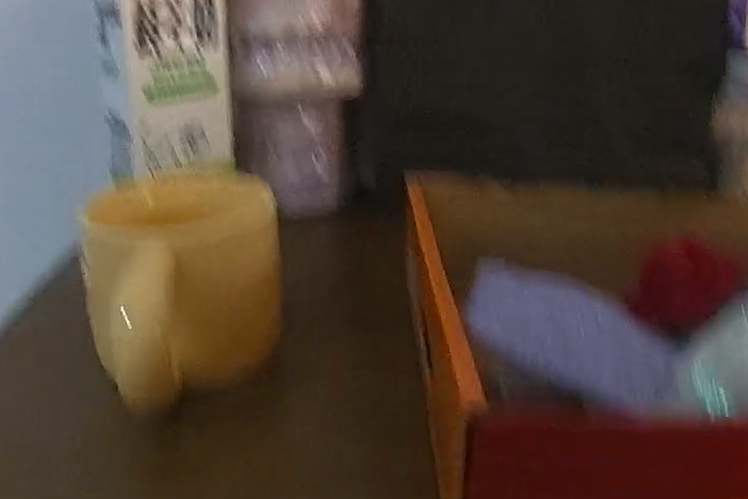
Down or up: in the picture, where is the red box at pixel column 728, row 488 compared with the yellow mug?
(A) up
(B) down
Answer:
(B) down
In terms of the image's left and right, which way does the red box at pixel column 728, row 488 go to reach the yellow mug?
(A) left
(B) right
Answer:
(A) left
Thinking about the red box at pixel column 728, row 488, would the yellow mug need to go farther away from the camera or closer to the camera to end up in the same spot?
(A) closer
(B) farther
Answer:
(A) closer
